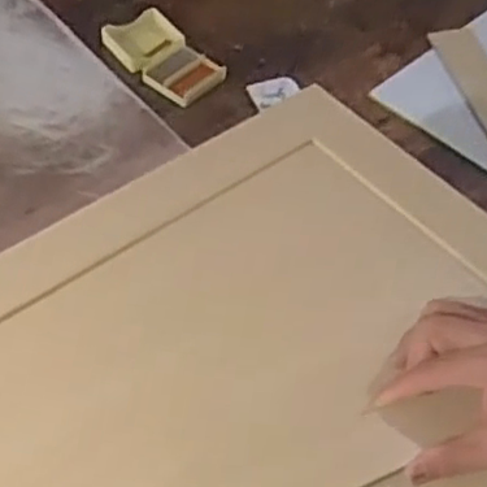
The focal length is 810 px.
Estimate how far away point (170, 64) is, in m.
0.930
